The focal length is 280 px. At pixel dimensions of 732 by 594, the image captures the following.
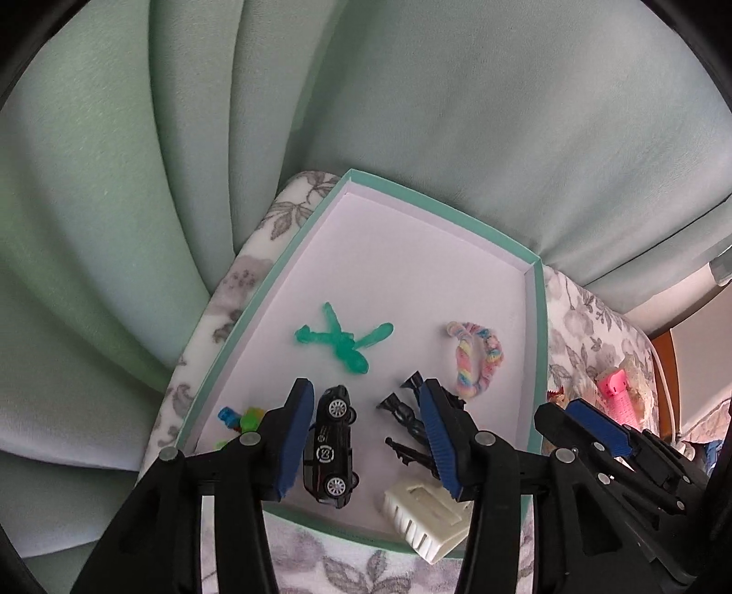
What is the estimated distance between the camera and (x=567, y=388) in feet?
0.751

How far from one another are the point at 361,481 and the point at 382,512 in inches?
1.03

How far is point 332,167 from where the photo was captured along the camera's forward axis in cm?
27.4

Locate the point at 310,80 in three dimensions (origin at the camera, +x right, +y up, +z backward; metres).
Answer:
(-0.047, 0.209, -0.183)

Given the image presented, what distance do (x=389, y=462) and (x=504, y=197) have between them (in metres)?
0.263

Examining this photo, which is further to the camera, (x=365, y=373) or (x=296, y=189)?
(x=296, y=189)

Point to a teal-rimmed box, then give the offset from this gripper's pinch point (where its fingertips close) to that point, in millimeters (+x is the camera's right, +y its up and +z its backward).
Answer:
(536, 320), offset (169, 29, -106)

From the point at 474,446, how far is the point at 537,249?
0.302 metres

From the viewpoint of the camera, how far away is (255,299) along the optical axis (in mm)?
177

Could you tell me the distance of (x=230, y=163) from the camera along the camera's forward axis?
155 millimetres

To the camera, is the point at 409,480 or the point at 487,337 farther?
the point at 487,337

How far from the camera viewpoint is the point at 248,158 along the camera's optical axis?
164mm

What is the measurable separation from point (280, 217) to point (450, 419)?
231 millimetres

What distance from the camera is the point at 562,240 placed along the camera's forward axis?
0.259m

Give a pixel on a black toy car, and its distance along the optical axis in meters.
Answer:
[332, 446], 0.140 meters

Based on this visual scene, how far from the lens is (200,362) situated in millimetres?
174

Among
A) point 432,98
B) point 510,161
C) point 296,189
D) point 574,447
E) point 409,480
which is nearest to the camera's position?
point 574,447

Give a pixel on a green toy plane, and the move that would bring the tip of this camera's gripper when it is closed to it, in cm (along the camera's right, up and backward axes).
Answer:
(341,341), offset (-1.5, 1.7, -6.1)

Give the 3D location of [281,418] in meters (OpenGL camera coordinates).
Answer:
(-0.027, -0.035, -0.087)

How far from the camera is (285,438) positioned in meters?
0.077
